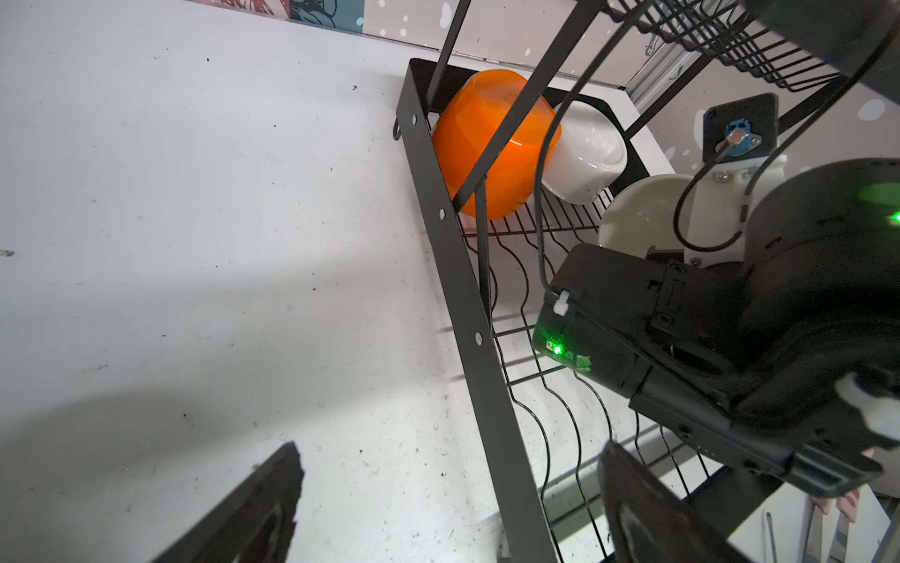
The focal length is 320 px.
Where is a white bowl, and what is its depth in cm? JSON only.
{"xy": [584, 156], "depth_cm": 32.5}
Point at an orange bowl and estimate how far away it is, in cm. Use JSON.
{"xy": [464, 131], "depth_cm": 25.8}
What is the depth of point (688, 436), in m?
0.159
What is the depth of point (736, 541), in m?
0.295
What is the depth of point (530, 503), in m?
0.165
